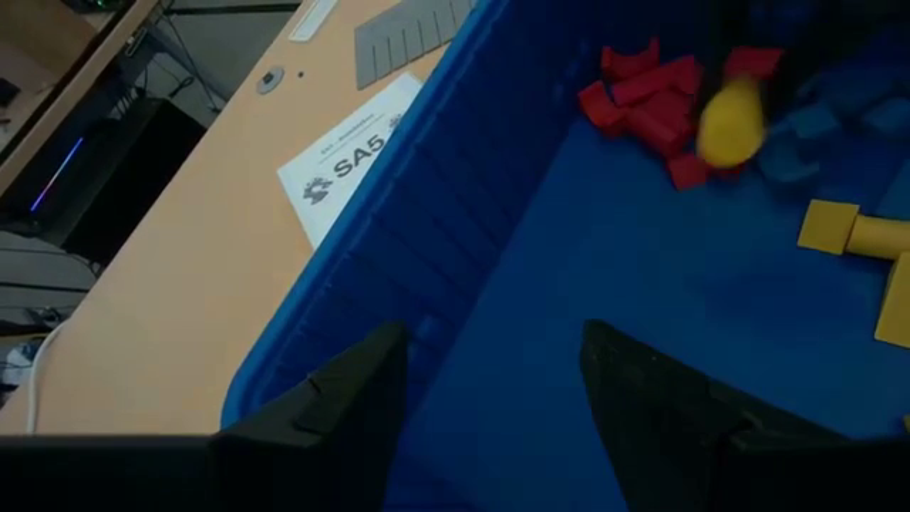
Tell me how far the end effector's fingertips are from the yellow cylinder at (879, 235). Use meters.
0.381 m
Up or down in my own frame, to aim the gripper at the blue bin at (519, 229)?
down
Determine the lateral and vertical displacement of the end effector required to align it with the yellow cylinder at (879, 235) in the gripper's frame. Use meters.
right 0.302 m / down 0.043 m
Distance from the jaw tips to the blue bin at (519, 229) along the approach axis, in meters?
0.395 m
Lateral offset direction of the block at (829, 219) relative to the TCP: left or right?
right
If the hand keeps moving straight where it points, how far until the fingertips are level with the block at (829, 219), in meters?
0.257 m
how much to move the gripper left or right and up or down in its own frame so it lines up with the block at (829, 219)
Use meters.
right 0.285 m / down 0.039 m
